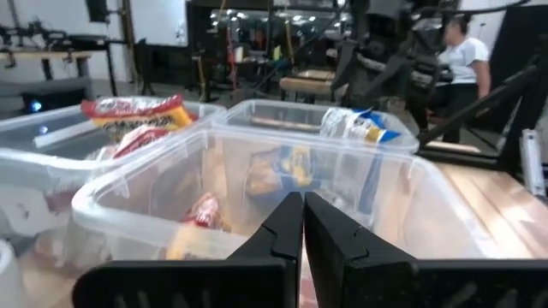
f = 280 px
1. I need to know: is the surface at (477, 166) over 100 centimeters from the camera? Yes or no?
No.
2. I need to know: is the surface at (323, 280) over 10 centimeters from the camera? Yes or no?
No.
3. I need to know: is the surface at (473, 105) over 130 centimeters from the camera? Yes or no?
No.
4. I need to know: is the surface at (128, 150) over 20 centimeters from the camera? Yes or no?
Yes.
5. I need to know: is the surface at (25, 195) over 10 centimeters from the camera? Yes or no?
Yes.
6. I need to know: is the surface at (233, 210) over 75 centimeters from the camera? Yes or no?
No.
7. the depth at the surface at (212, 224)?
It's about 23.3 centimeters away.
